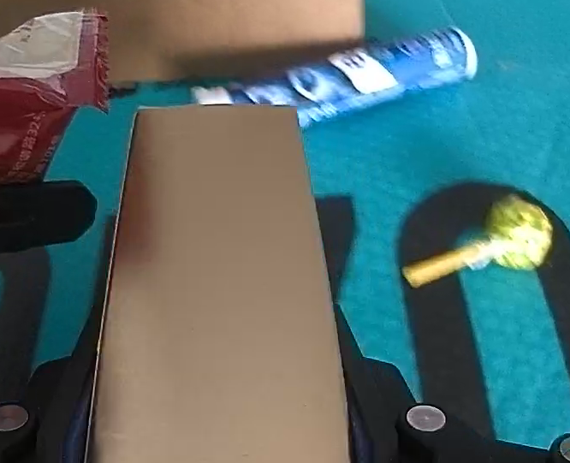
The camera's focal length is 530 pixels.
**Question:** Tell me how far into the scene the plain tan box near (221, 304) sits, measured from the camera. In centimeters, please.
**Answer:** 9.8 centimeters

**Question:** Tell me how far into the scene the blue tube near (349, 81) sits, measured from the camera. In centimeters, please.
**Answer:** 23.8 centimeters

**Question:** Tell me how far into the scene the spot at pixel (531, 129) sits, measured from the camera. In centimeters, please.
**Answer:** 24.6 centimeters

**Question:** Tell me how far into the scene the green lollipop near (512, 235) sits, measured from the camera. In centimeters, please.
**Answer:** 18.9 centimeters

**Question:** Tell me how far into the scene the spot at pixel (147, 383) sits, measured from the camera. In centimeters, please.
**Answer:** 8.7 centimeters

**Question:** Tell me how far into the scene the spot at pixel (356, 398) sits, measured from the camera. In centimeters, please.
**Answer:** 8.9 centimeters

